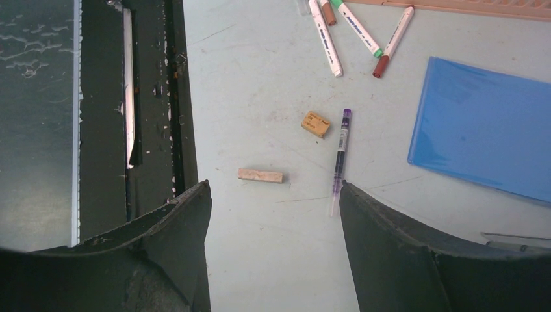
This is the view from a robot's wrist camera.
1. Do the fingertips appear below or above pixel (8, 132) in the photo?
below
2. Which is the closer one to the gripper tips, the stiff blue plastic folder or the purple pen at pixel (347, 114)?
purple pen
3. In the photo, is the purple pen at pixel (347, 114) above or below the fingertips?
above
